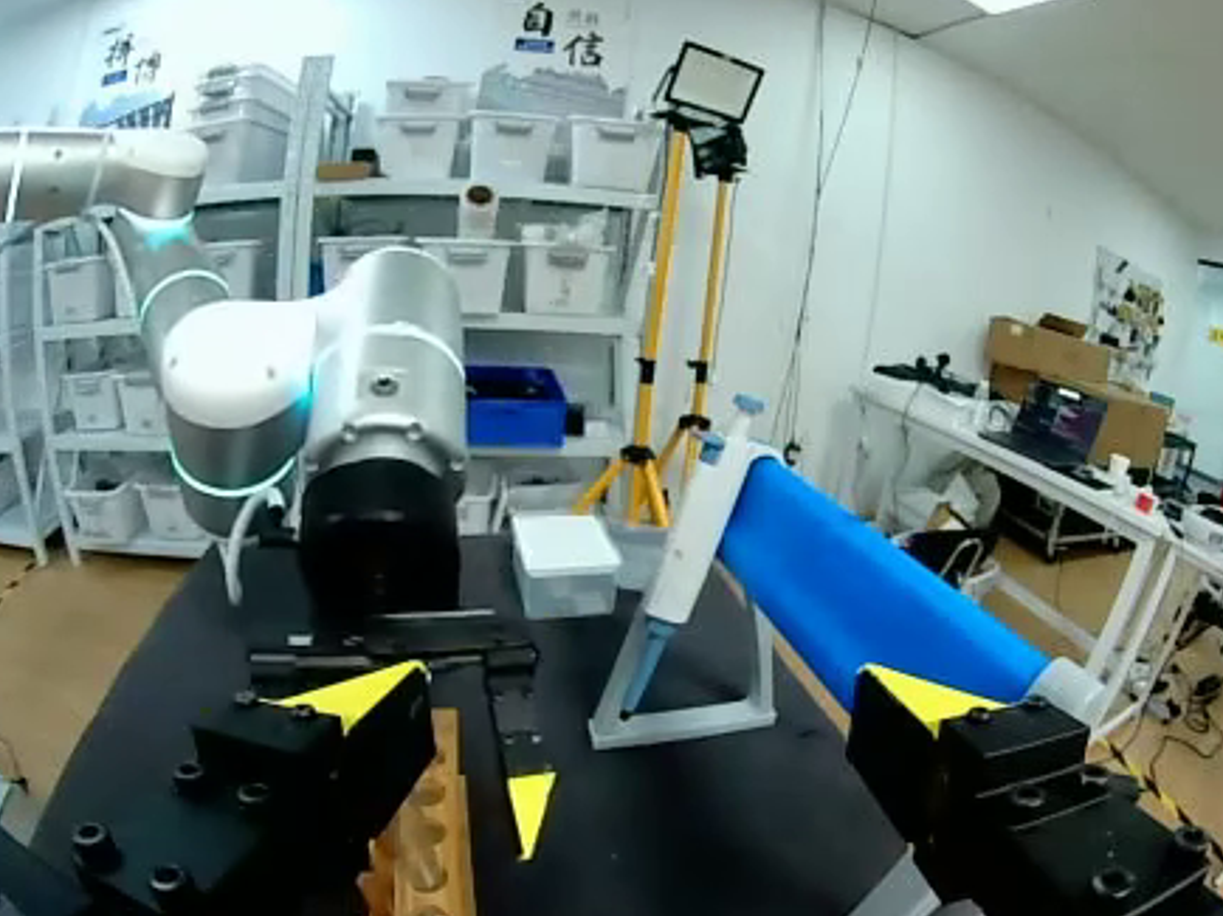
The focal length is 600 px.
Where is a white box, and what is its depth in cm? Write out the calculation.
Pixel: (567, 565)
Edges: (517, 567), (618, 567)
Span in the image = 618 - 517 = 101 px
Physical span ~ 10.7 cm
Depth = focal length * physical span / span in the image = 600 * 10.7 / 101 = 63.6 cm
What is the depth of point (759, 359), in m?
2.606
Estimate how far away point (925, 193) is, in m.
2.566
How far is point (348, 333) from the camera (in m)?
0.319
